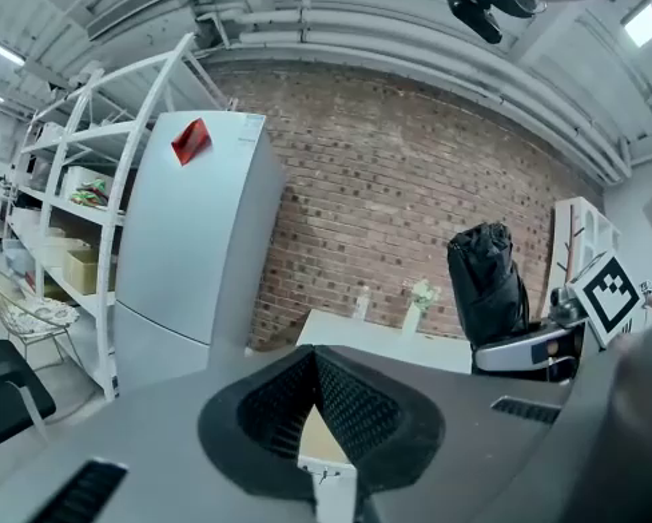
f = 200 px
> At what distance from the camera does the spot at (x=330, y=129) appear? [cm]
116.7 centimeters.
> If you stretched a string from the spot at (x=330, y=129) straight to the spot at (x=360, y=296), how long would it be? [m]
1.061 meters.
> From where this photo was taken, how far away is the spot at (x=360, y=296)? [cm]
110.6 centimeters.
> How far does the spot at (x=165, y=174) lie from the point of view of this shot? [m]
0.582 meters.
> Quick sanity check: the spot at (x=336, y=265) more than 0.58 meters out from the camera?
Yes.
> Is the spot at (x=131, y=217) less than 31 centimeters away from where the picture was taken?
No.
